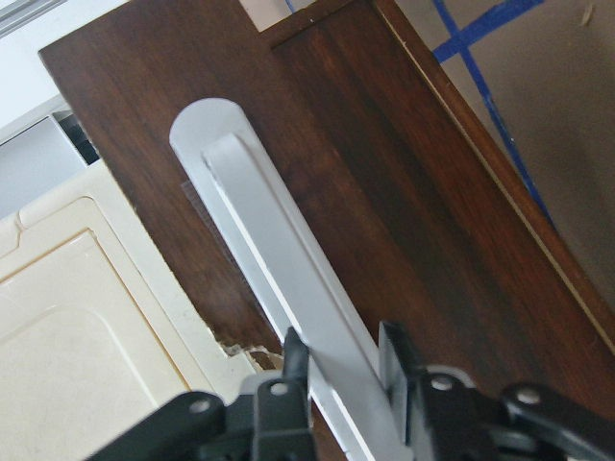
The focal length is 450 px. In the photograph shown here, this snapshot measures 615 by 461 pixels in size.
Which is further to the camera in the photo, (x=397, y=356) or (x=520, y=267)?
(x=520, y=267)

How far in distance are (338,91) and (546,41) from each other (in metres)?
0.12

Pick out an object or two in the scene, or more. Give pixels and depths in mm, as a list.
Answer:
- long white bar handle (279, 258): 131 mm

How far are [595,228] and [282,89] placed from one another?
202 millimetres

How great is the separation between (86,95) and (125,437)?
0.12 metres

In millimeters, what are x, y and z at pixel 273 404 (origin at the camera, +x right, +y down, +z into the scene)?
(-9, 39, 100)

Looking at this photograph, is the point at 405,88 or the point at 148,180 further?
the point at 405,88

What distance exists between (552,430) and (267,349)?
9.8cm

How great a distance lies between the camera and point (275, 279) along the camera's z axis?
132 mm

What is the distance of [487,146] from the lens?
0.29 metres

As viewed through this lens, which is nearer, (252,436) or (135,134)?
(252,436)

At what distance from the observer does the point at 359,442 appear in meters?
0.14

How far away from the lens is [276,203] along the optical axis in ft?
0.43

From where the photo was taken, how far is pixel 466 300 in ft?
0.92

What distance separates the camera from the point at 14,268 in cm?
27.1

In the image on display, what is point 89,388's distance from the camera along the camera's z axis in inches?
10.63

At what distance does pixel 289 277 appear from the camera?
13.2 centimetres

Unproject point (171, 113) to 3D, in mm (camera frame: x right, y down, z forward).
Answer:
(-52, -41, 162)
